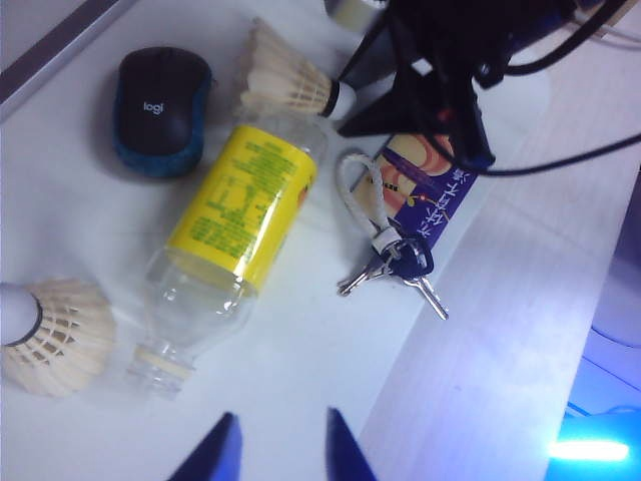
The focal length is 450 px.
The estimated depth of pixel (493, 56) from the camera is 25.1 centimeters.
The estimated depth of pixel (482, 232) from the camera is 40.1 centimeters.
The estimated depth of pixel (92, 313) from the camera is 25.0 centimeters.
